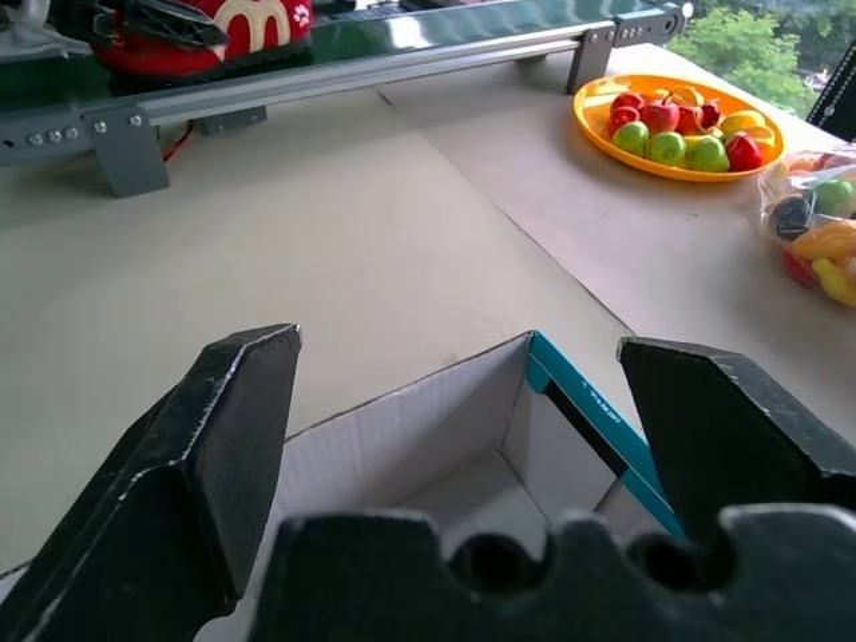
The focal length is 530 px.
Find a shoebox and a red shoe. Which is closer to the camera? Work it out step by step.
Shoebox: at (500, 442), depth ≈ 24.9 cm
Red shoe: at (162, 40), depth ≈ 34.8 cm
Depths: 24.9 < 34.8
Answer: shoebox
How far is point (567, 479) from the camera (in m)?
0.22
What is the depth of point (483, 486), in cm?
24.0
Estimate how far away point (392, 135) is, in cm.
46.3
